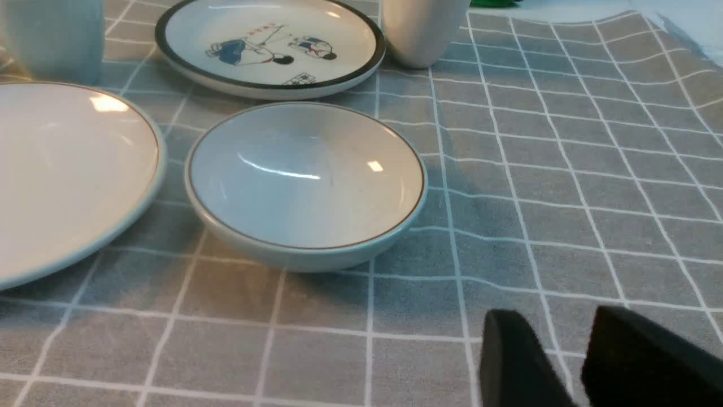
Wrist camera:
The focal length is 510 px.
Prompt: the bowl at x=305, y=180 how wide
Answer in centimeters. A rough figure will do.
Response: around 13cm

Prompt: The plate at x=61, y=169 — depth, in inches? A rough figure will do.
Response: around 12in

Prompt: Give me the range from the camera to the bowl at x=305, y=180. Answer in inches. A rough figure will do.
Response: around 13in

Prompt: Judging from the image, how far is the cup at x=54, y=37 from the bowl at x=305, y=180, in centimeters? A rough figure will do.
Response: around 21cm

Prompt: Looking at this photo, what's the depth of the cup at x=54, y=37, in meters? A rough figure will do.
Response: around 0.35m

